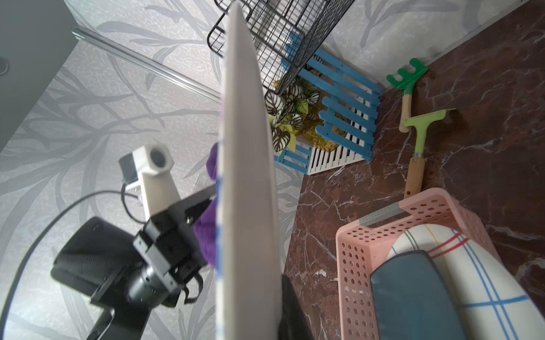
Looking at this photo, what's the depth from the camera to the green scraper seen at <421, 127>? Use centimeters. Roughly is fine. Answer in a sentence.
In camera coordinates, the green scraper seen at <421, 127> has a depth of 38 cm.
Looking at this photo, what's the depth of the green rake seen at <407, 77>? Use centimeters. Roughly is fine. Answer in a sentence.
In camera coordinates, the green rake seen at <407, 77> has a depth of 47 cm.
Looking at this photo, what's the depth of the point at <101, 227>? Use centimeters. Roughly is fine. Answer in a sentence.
In camera coordinates, the point at <101, 227> has a depth of 22 cm.
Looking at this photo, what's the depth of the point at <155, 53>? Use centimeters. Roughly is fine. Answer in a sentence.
In camera coordinates, the point at <155, 53> has a depth of 68 cm.
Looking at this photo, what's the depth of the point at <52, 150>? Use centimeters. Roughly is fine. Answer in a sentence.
In camera coordinates, the point at <52, 150> has a depth of 60 cm.
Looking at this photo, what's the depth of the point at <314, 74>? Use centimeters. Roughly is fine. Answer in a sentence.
In camera coordinates, the point at <314, 74> has a depth of 49 cm.
